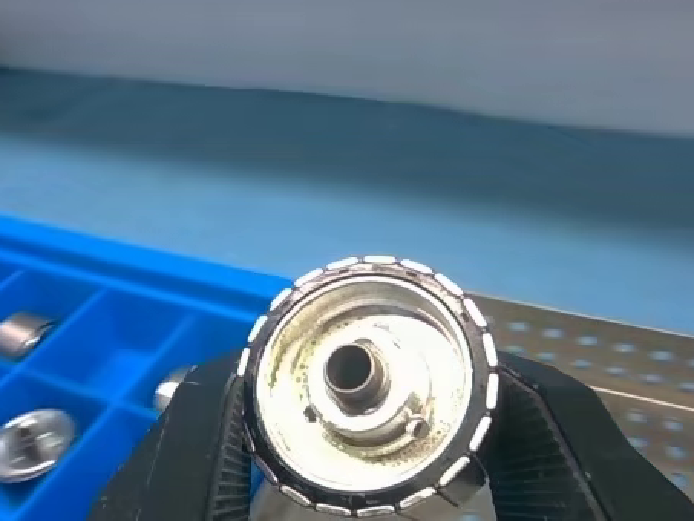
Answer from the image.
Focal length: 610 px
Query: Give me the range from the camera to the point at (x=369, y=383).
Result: Around 81 millimetres
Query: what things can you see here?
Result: a round metal part held between black gripper fingers, a blue divided tray with metal pieces in it, and a perforated metal surface.
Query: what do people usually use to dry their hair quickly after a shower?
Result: a hair dryer
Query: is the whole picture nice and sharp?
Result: no, it's a bit soft, especially toward the background.
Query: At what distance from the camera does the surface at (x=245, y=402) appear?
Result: Around 85 millimetres
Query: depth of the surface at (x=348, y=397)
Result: Around 82 millimetres
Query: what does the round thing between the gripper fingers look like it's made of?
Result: it looks like shiny metal, with a dark ridged rim.
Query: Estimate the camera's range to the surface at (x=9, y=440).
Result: Around 225 millimetres
